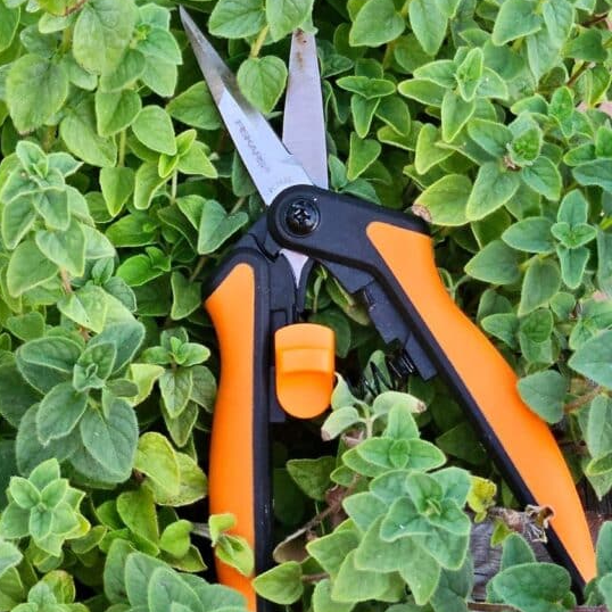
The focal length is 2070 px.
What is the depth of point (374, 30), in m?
0.557
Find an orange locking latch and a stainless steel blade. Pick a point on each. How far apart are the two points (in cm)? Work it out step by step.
Orange locking latch: pixel (304, 367), depth ~ 51.9 cm
Stainless steel blade: pixel (306, 120), depth ~ 55.9 cm
Difference across the image ~ 6.0 cm
Depth difference = 55.9 - 51.9 = 4.0 cm
Straight-line distance = sqrt(difference across the image**2 + depth difference**2) = sqrt(6.0**2 + 4.0**2) = 7.2 cm
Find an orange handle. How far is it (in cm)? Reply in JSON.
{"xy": [488, 394], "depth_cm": 52.7}
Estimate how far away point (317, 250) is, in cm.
53.9
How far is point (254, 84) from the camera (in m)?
0.546
